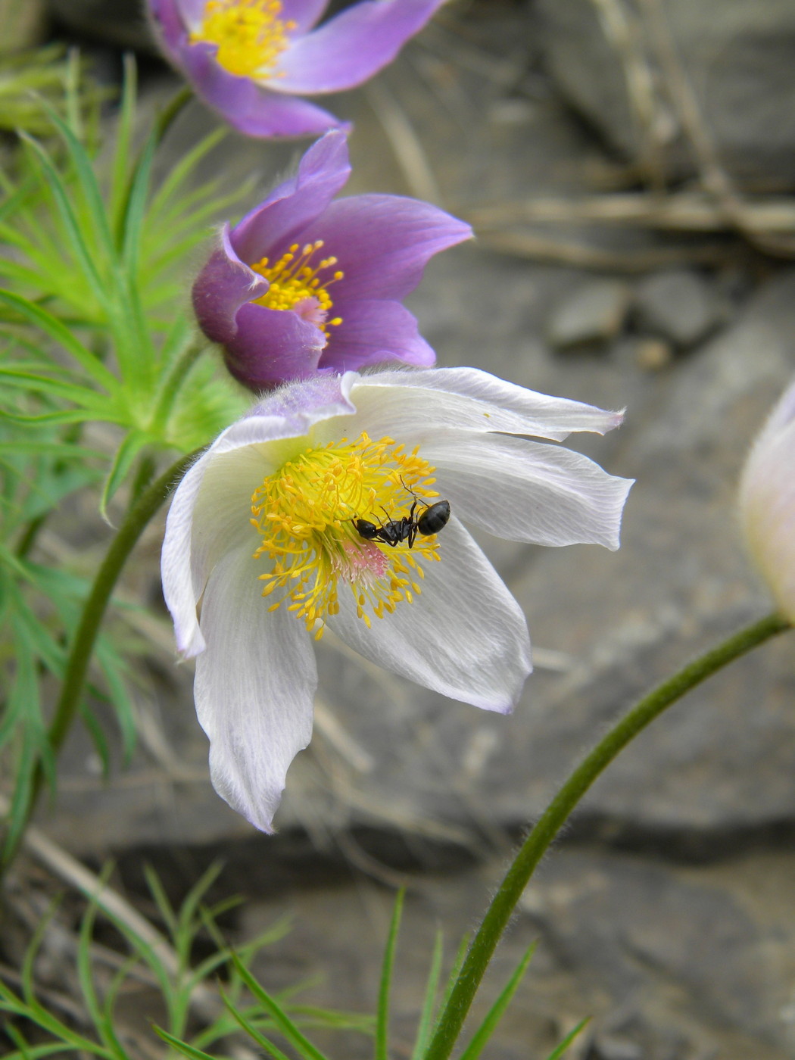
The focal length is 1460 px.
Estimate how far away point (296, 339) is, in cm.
14.7
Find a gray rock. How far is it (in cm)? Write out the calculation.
Position in the image: (678, 305)
Edge pixels: (635, 294), (721, 318)
Apparent size = √((721 - 635)² + (318 - 294)²) = 89 px
True size ≈ 2.0 cm
Depth = focal length × true size / apparent size = 1460 × 2.0 / 89 = 32.8 cm
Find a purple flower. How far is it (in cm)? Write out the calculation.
Position in the image: (320, 277)
Edge pixels: (214, 341), (434, 207)
Apparent size = √((434 - 214)² + (341 - 207)²) = 258 px
True size ≈ 2.8 cm
Depth = focal length × true size / apparent size = 1460 × 2.8 / 258 = 15.8 cm
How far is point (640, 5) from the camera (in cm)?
33.2
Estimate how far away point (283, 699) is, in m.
0.149
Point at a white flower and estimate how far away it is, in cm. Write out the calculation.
Position in the image: (350, 578)
Edge pixels: (194, 686), (579, 403)
Apparent size = √((579 - 194)² + (686 - 403)²) = 478 px
True size ≈ 5.0 cm
Depth = focal length × true size / apparent size = 1460 × 5.0 / 478 = 15.3 cm
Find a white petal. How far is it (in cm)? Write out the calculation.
Position in the image: (251, 688)
Edge pixels: (243, 548), (264, 830)
Apparent size = √((264 - 243)² + (830 - 548)²) = 283 px
True size ≈ 2.9 cm
Depth = focal length × true size / apparent size = 1460 × 2.9 / 283 = 15.0 cm
